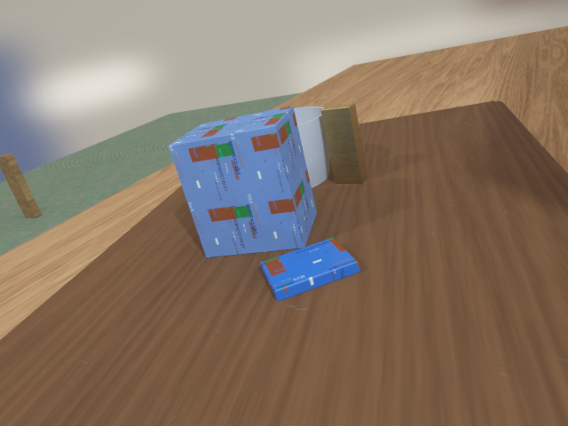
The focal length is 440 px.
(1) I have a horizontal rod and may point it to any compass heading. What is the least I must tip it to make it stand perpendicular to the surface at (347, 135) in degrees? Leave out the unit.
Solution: 0
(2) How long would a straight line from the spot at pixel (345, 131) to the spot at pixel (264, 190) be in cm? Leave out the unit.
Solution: 14
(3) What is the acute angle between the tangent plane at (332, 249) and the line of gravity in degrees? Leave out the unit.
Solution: 90
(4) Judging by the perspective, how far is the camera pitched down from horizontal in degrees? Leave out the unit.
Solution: 22
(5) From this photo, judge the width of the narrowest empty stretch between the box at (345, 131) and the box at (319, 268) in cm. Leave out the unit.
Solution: 13
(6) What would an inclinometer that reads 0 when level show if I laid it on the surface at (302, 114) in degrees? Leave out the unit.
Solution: 87
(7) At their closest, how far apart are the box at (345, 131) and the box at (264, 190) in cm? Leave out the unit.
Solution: 7
